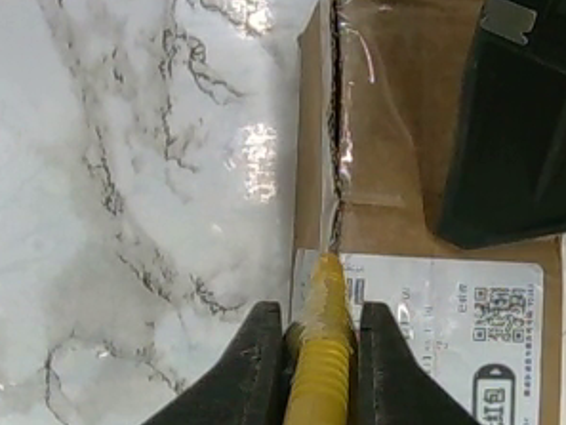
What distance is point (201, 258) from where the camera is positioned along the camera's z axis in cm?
27.6

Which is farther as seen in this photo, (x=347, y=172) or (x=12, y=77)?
(x=12, y=77)

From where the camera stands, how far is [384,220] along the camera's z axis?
0.211 meters

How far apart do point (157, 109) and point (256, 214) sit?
5.2 centimetres

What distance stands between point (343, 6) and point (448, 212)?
6.5cm

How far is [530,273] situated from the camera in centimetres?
21.7

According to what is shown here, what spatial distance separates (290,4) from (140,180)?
8.6cm

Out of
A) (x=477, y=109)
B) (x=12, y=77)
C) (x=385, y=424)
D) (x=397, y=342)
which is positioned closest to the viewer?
(x=385, y=424)

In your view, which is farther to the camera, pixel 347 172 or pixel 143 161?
pixel 143 161

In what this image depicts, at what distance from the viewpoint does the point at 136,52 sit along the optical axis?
0.906ft

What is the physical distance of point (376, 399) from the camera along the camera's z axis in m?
0.094

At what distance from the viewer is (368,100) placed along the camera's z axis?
21.0cm

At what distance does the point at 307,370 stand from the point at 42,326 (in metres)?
0.181

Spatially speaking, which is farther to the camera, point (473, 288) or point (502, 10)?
point (473, 288)

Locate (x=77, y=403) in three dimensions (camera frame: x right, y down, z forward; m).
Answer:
(-0.072, 0.067, 0.270)

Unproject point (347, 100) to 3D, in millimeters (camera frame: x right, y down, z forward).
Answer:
(18, -31, 209)

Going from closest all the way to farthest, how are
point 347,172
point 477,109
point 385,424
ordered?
point 385,424 < point 477,109 < point 347,172

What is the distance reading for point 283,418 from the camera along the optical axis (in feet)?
0.341

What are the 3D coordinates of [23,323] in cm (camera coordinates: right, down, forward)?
(-8.9, 3.8, 26.9)

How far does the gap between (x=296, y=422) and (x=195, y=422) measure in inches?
0.59

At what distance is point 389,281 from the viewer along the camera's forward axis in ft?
0.697

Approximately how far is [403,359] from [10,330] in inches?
7.67

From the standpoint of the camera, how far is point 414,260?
21.4 cm
